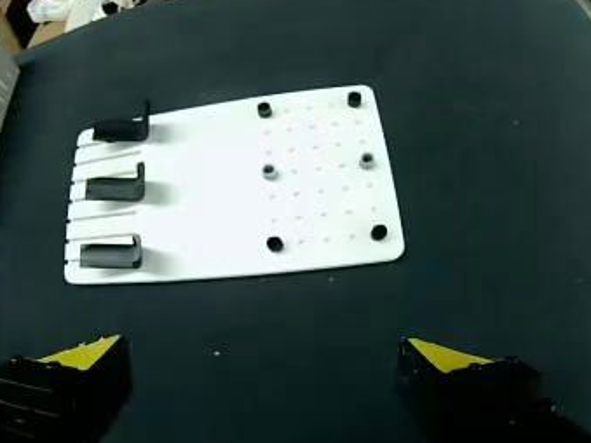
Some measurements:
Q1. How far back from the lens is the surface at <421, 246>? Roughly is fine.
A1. About 29 cm from the camera.

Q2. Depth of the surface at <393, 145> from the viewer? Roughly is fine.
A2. Depth: 31 cm.

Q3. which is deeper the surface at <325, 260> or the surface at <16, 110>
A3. Probably the surface at <16, 110>.

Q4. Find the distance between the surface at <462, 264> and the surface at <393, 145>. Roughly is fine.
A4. Estimated: 12 cm.

